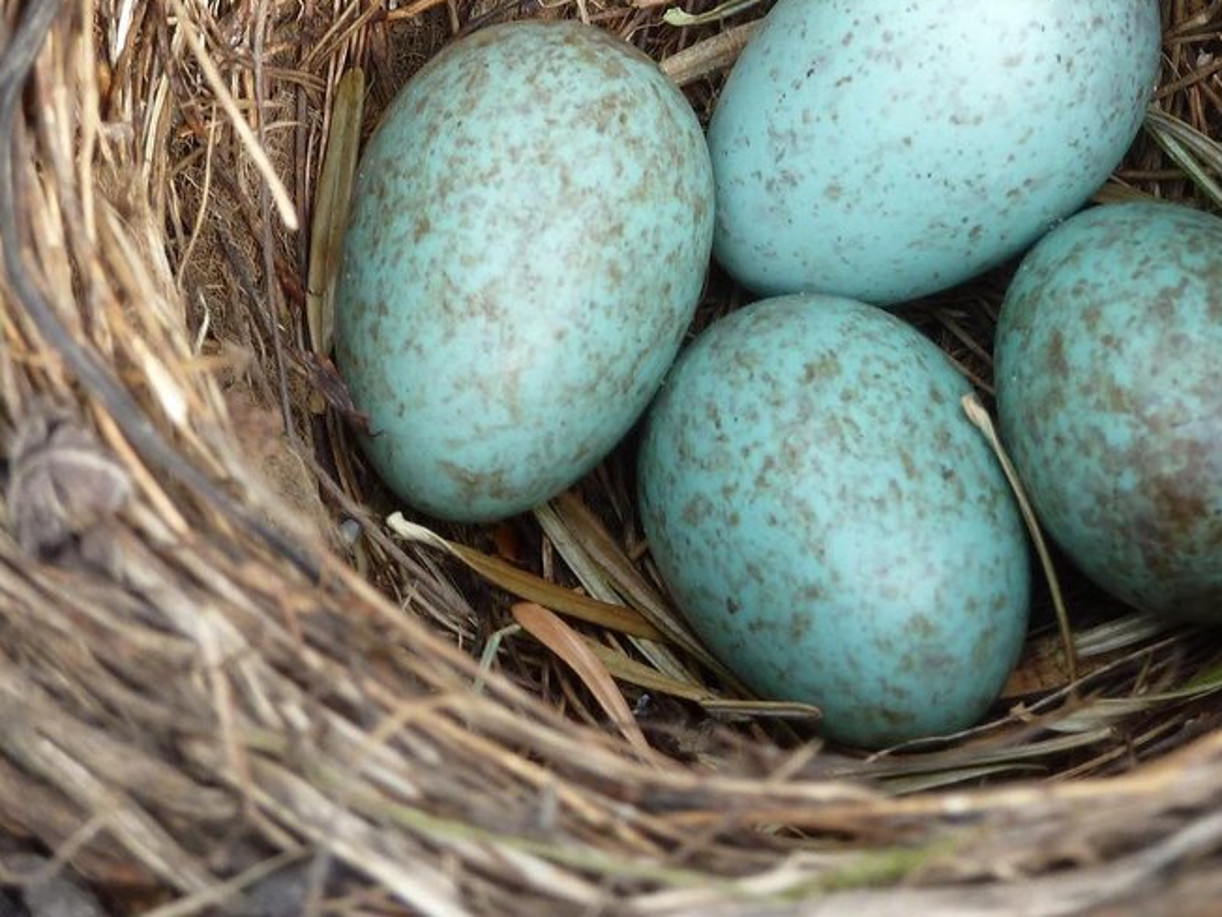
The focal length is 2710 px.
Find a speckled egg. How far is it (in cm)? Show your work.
Location: (518, 263)
Endpoints: (447, 516), (589, 27)
Apparent span = √((589 - 447)² + (516 - 27)²) = 509 px
Real span ≈ 2.8 cm
Depth = focal length · real span / apparent span = 2710 · 2.8 / 509 = 14.9 cm
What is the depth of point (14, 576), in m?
0.12
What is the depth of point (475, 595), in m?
0.16
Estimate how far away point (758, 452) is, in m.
0.15
